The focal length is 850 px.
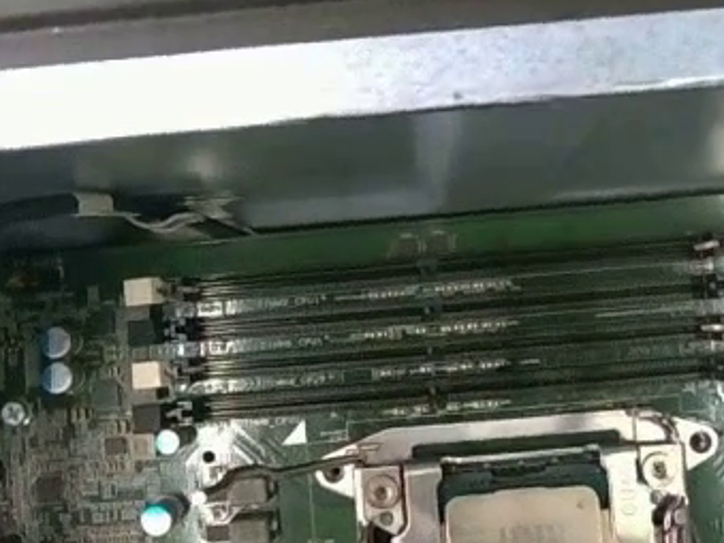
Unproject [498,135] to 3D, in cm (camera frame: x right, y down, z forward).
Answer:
(2.2, -2.2, 13.9)

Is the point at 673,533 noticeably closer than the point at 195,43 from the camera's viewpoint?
No

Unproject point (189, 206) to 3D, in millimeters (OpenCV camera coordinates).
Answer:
(-40, -15, 199)

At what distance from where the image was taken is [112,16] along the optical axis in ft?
0.24

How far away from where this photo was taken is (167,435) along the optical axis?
21.3 centimetres

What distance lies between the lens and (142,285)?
0.675 ft

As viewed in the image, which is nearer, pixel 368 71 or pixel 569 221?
pixel 368 71

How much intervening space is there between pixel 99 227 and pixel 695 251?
0.15 metres

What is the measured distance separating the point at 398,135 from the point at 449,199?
63 millimetres

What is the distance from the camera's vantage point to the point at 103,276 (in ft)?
0.74

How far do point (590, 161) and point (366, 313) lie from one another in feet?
0.25

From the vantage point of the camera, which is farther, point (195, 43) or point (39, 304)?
point (39, 304)

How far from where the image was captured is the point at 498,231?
8.53 inches

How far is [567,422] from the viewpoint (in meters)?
0.21

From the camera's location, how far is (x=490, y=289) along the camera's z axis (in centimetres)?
21.6

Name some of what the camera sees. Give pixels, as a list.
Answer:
- thin wire lever (282,467)

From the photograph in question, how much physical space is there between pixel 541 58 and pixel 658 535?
16.9 centimetres

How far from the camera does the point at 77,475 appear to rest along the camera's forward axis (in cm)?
22.3
